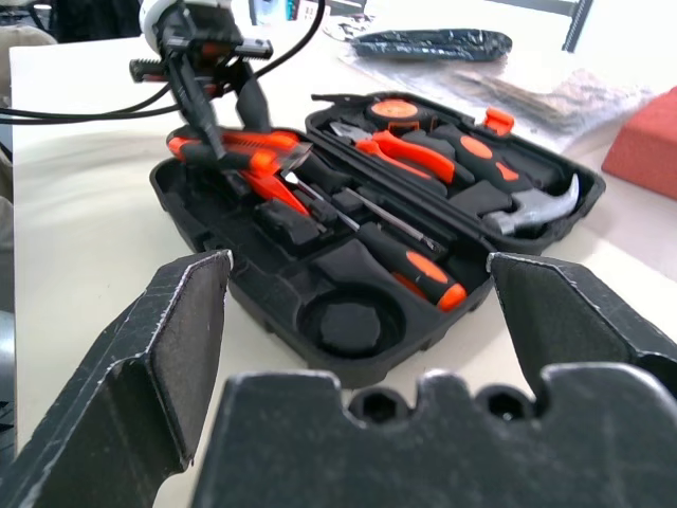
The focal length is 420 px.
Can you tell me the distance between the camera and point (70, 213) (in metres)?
0.318

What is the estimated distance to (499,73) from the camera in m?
0.529

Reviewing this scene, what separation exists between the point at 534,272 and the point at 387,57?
1.997ft

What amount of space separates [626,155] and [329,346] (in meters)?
0.347

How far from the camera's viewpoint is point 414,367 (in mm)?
228

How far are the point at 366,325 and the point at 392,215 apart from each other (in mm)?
107

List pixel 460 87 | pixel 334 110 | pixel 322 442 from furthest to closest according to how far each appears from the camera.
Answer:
pixel 460 87 → pixel 334 110 → pixel 322 442

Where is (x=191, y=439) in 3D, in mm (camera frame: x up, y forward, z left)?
(-31, 68, 24)

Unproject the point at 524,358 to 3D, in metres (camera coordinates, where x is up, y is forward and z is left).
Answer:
(-0.022, 0.087, -0.039)

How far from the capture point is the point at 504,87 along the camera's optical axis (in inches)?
19.49

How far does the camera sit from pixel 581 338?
68mm

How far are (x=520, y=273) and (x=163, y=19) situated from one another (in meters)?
0.283

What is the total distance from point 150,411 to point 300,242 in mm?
214

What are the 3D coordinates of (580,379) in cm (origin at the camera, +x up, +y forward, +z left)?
(-1.5, 5.0, -2.9)

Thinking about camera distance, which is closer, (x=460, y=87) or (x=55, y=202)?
(x=55, y=202)

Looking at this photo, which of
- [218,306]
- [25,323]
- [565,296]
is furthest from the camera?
[25,323]

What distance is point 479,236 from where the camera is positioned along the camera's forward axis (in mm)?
271

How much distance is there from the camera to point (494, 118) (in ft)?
1.321

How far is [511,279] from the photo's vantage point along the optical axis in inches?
3.69

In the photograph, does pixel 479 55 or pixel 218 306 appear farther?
pixel 479 55

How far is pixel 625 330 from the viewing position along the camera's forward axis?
60 mm

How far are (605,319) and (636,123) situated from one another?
1.334 feet

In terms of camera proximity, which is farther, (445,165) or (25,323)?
(445,165)
